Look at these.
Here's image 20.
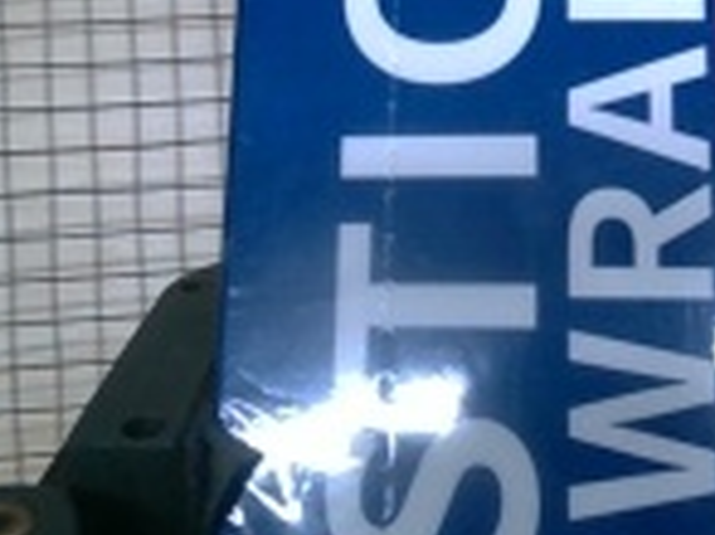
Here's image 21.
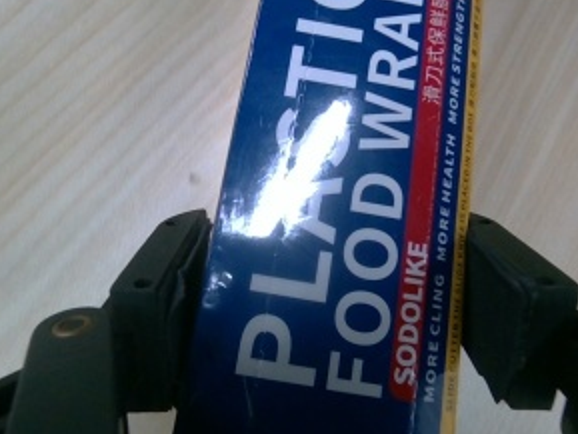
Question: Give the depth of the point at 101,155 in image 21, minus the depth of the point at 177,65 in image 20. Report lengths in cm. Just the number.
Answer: -23.5

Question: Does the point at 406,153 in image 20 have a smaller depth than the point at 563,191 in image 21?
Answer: yes

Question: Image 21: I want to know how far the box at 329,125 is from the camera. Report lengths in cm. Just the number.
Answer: 8.0

